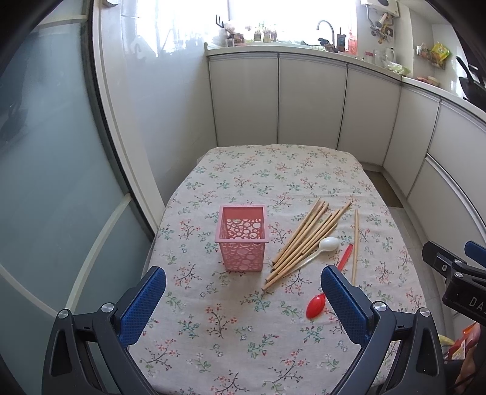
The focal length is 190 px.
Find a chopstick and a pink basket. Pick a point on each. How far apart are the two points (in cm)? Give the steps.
Chopstick: at (313, 210), depth: about 43.6 cm
Pink basket: at (242, 249), depth: about 28.1 cm
Gap in the image plane: about 18.2 cm
Depth gap = 43.6 - 28.1 = 15.5 cm
Distance = sqrt(gap in the image plane^2 + depth gap^2) = sqrt(18.2^2 + 15.5^2) = 23.9 cm
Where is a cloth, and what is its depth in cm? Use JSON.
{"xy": [216, 335], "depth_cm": 24.9}
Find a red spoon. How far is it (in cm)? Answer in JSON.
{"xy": [316, 305], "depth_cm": 26.9}
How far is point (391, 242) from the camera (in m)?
0.35
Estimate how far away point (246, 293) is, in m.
0.30
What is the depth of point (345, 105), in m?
0.86
